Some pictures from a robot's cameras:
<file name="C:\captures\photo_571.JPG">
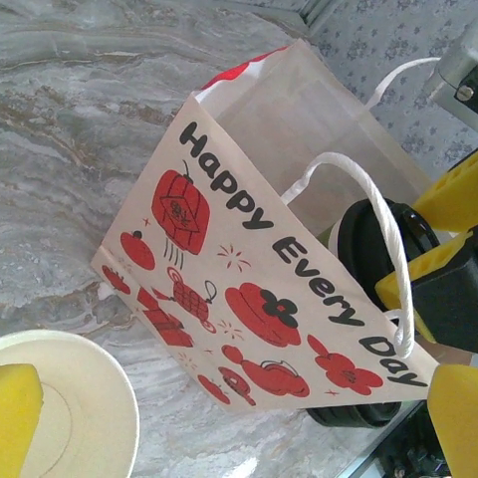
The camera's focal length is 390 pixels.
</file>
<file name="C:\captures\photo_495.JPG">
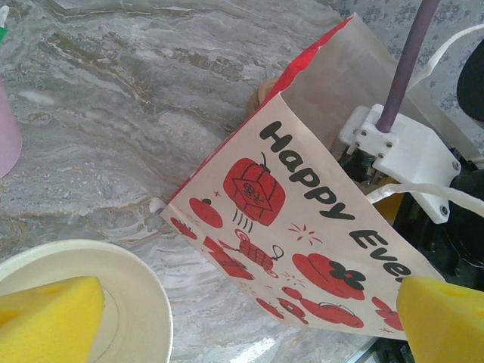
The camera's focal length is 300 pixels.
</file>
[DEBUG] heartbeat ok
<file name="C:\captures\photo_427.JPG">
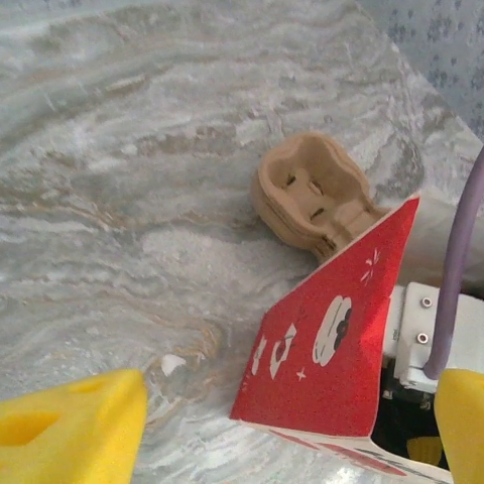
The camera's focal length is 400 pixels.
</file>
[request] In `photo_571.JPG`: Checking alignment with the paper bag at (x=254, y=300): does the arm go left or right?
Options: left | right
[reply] right
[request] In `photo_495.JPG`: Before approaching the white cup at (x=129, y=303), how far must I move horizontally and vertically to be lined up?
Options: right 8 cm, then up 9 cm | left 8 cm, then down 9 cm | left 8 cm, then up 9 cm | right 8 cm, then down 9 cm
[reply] left 8 cm, then down 9 cm
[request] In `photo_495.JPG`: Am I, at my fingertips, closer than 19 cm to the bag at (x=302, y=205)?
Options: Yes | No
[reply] Yes
